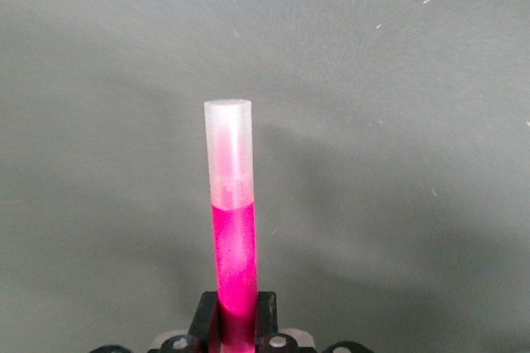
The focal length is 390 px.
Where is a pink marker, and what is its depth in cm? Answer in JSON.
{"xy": [228, 116], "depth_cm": 11.9}
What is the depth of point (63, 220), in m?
0.23
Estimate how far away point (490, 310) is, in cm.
23.9
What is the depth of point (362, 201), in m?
0.22
